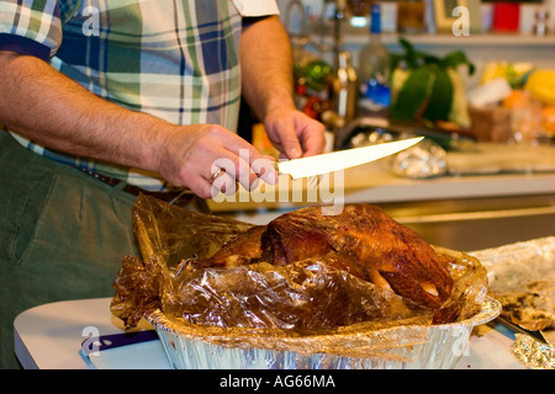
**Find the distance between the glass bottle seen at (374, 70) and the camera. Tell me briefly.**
3.19 meters, roughly.

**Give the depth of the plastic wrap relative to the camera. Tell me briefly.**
Approximately 1.35 meters.

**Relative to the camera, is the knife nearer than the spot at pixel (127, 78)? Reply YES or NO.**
YES

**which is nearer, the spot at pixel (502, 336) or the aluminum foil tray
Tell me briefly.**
The aluminum foil tray is closer.

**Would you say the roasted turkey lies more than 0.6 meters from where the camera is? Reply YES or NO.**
YES

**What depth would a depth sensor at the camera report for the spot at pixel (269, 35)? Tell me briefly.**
About 2.08 meters from the camera.

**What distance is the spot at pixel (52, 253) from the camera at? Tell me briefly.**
Around 1.82 meters.

